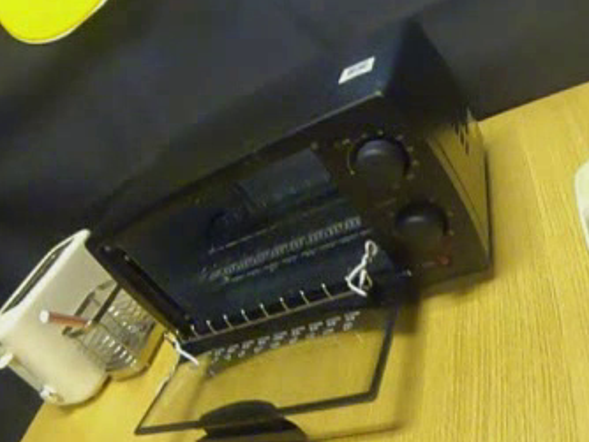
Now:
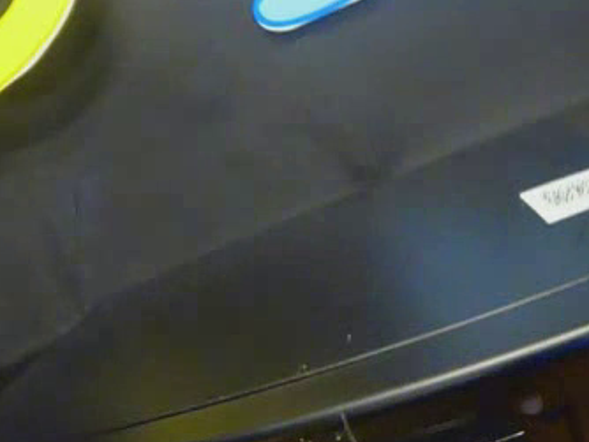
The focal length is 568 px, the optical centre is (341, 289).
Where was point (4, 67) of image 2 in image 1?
[85, 4]
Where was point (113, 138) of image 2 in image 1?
[168, 39]
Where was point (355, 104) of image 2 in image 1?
[317, 5]
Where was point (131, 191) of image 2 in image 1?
[185, 70]
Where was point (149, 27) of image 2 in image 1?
out of view
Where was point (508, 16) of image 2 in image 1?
out of view
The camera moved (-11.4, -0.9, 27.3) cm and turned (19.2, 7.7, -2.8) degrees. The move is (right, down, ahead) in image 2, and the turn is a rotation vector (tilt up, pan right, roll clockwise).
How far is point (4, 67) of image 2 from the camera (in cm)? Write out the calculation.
Match in image 1: (85, 4)
Lens distortion: too large to triangulate
Estimated depth ≈ 42.5 cm
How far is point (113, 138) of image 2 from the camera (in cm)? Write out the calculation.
Match in image 1: (168, 39)
Lens distortion: too large to triangulate
Estimated depth ≈ 44.6 cm
